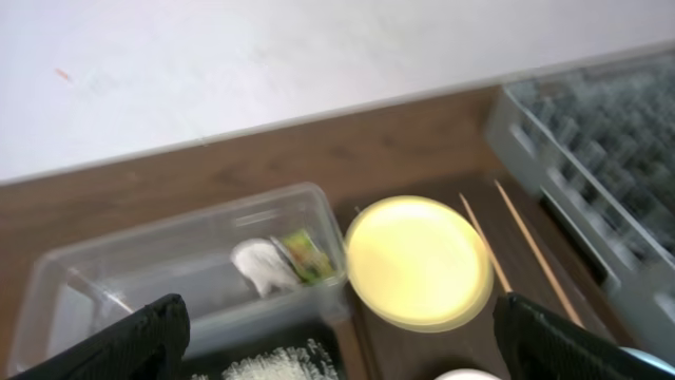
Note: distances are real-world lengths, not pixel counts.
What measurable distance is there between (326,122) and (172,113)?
0.262 m

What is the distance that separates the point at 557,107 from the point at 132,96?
0.692 m

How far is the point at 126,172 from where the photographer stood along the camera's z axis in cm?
57.2

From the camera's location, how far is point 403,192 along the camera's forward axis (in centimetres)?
52.5

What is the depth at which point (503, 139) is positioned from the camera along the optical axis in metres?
0.551

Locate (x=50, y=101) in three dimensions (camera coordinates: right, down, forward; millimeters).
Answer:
(-425, -130, 496)

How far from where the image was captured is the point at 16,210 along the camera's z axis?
52.8 cm

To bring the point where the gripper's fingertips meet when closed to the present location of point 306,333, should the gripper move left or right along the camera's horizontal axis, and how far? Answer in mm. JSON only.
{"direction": "left", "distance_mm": 38}

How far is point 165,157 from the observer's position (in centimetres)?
59.3

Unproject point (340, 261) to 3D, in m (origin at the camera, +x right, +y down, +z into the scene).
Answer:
(0.000, 0.072, 0.350)

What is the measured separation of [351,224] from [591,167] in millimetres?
376

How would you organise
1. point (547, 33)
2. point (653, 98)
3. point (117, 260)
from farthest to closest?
point (547, 33)
point (653, 98)
point (117, 260)

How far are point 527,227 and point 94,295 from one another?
0.574 m

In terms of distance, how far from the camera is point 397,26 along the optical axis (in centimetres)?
56.0

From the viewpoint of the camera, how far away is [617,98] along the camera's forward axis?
58.1 cm

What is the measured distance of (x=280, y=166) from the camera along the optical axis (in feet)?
1.878

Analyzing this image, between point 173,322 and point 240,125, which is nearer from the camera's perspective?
point 173,322

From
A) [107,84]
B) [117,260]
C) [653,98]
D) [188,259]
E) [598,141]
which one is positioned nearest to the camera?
[117,260]

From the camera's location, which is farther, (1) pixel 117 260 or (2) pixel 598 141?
(2) pixel 598 141

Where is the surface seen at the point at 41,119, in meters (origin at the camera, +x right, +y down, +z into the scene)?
(-0.451, -0.107, 0.512)

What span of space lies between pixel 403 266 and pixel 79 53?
0.523 metres

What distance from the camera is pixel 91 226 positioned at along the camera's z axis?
1.660 feet

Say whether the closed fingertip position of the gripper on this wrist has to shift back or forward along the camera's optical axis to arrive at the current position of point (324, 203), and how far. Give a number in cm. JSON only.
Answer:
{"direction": "forward", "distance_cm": 29.8}

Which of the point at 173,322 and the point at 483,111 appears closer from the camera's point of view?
the point at 173,322

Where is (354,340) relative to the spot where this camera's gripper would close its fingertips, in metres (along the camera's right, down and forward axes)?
(0.018, 0.140, 0.302)

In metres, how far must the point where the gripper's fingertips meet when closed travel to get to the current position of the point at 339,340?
0.331

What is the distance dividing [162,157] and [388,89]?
0.425m
